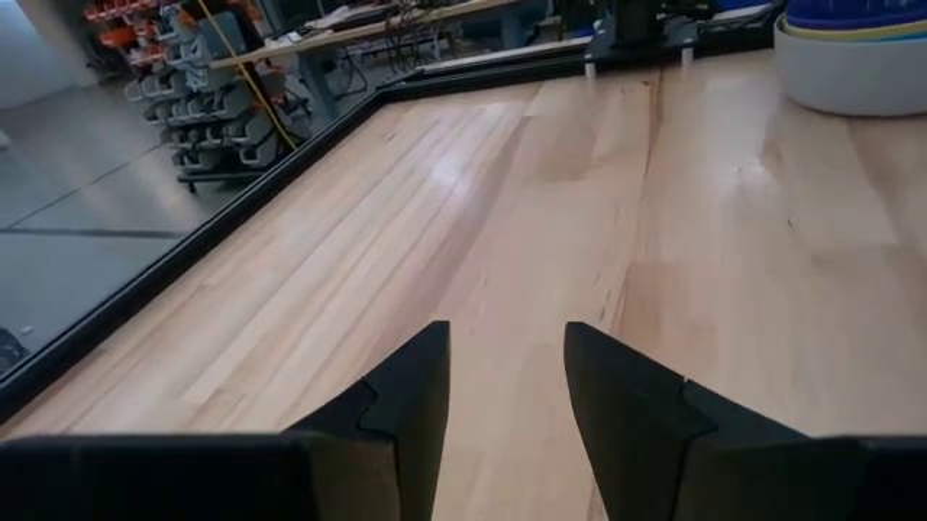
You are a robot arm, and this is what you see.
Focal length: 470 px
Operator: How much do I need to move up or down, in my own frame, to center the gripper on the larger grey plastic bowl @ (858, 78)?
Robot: 0.068 metres up
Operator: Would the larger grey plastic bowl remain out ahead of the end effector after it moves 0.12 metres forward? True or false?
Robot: true
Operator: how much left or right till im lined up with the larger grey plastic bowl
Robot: 0.281 metres to the right
